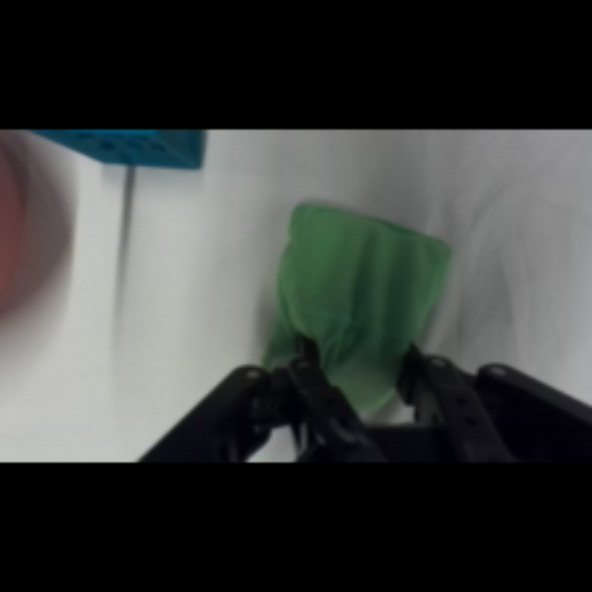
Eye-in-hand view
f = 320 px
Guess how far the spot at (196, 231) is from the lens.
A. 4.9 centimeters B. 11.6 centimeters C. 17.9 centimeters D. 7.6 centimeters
C
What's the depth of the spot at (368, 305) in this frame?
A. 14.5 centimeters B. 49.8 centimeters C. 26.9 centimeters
A
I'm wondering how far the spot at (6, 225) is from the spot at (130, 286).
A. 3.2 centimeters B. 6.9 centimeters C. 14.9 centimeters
B
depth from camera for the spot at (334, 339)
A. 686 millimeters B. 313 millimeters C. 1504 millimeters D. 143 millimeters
D
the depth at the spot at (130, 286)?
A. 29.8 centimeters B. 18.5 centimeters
B
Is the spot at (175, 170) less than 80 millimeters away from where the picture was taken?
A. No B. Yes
A
